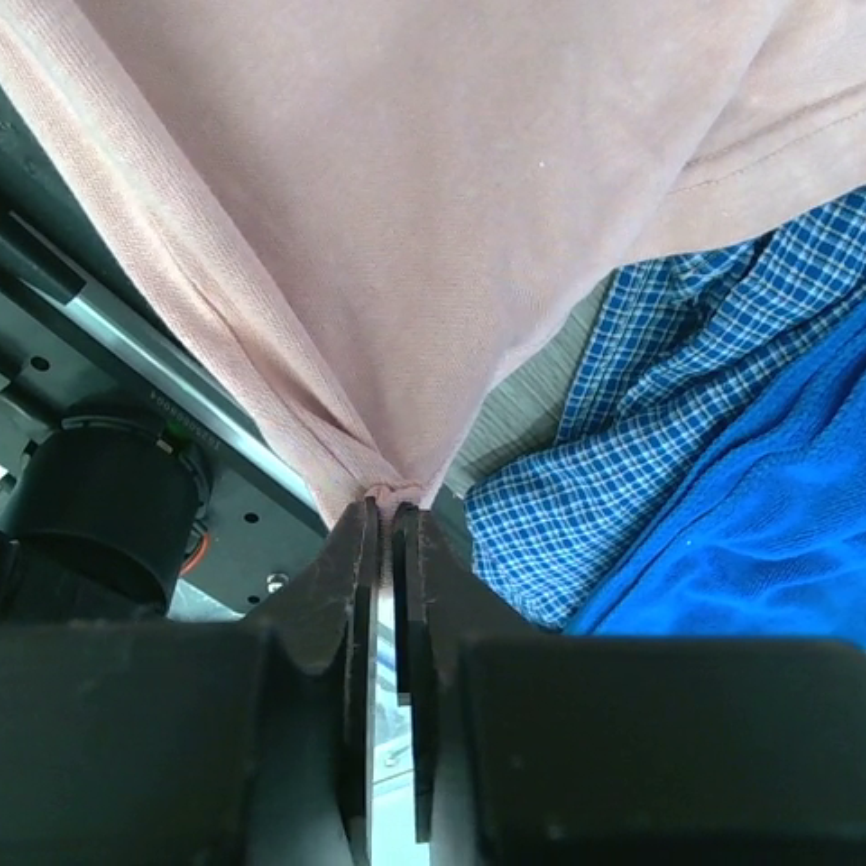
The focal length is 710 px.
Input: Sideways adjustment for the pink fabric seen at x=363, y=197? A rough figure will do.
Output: left: 0.01 m
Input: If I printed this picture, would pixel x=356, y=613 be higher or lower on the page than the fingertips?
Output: lower
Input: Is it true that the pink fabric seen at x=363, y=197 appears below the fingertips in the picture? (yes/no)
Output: no
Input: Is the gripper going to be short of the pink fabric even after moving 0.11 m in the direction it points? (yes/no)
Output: no
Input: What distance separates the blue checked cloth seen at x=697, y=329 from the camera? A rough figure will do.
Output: about 0.23 m
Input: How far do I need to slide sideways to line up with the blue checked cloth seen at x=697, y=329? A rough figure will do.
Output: right: 0.10 m
